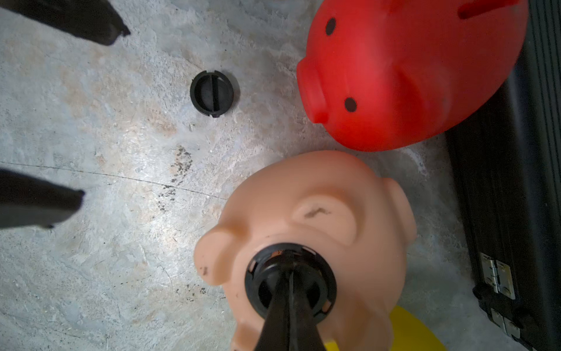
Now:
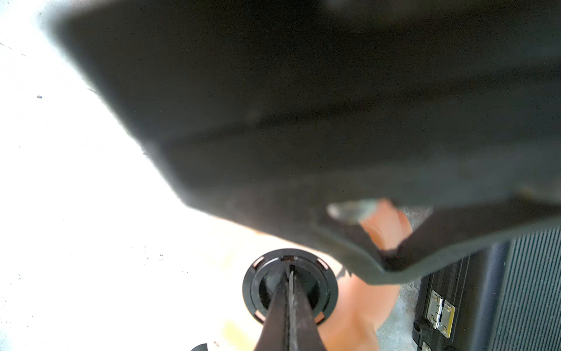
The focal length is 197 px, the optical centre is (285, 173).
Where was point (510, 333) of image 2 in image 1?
out of view
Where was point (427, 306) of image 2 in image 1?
[480, 270]
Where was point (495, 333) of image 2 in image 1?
out of view
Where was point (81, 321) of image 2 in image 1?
out of view
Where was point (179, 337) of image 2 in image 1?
out of view
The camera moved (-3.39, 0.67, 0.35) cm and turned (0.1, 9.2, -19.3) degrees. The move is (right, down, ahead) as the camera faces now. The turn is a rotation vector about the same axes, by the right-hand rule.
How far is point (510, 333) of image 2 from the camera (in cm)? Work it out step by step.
In image 1: out of view, so can't triangulate
Estimated depth ≈ 17.7 cm
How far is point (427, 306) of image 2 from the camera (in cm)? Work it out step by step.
In image 1: (480, 270)
Lens distortion: small, but non-square pixels can throw off triangulation
Estimated depth ≈ 20.6 cm
